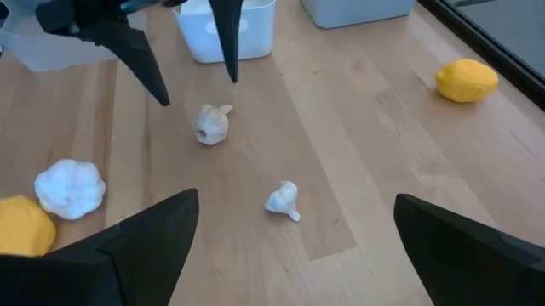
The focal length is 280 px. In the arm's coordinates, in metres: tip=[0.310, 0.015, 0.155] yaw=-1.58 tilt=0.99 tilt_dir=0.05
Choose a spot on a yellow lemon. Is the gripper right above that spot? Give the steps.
Yellow lemon: pixel (466, 77)
Where the gripper would land: (302, 284)
Gap right in the picture ≈ 0.210 m
Gap up in the picture ≈ 0.223 m
Picture right, in the arm's axes = (cos(yaw), sin(yaw)) = (cos(-1.58), sin(-1.58)) = (-0.009, -1.000)
Picture up, in the arm's axes = (-sin(yaw), cos(yaw)) = (1.000, -0.009)
Move = gap right * picture right + gap up * picture up = 0.210 * (-0.009, -1.000) + 0.223 * (1.000, -0.009) = (0.221, -0.212) m
Target = tip + move = (0.310, 0.015) + (0.221, -0.212) = (0.531, -0.197) m
Distance to move = sqrt(0.221^2 + (-0.212)^2) = 0.306 m
Lined up (within 0.02 m)? 0.306 >= 0.02, so no
